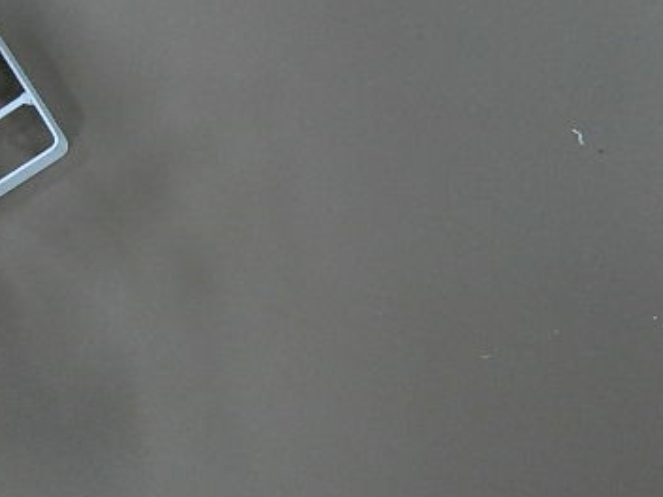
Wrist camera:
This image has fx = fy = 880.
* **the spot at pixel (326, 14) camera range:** 39.1 cm
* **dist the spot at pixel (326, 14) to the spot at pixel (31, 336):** 19.2 cm
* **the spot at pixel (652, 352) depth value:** 37.7 cm
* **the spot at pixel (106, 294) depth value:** 38.2 cm
